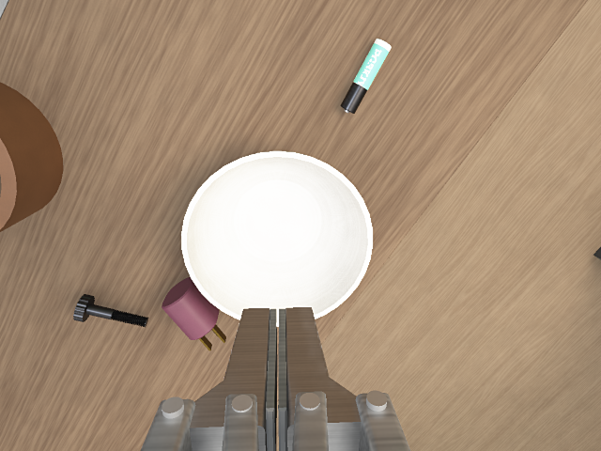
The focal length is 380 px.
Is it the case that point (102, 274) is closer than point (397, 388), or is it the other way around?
point (102, 274)

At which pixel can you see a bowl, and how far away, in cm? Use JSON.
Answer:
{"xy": [277, 235], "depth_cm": 27.0}

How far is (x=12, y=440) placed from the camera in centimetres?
32.7

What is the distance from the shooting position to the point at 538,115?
1.052 meters

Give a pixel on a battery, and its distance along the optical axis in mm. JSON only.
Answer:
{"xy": [365, 75], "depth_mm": 229}

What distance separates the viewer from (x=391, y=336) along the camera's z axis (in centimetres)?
129.3

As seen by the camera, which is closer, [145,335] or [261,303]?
[261,303]

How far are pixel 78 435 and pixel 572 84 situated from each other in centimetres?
129.3

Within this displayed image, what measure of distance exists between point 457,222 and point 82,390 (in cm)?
107.8

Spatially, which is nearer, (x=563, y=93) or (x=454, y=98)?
(x=454, y=98)

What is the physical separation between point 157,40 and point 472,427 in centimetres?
171.2

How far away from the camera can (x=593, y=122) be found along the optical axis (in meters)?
1.070

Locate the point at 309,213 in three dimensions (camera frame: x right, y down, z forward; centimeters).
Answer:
(0.6, -0.8, 26.6)

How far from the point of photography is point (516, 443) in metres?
1.525

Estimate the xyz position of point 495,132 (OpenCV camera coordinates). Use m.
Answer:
(0.545, -0.261, 1.061)

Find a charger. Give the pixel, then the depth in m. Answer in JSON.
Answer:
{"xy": [192, 312], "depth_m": 0.257}

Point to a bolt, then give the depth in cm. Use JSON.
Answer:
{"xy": [105, 312], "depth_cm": 27.4}

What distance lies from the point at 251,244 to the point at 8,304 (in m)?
0.186

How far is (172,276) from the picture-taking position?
0.281m

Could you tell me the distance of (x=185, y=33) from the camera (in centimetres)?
22.4

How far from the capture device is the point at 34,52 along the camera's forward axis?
22.3cm
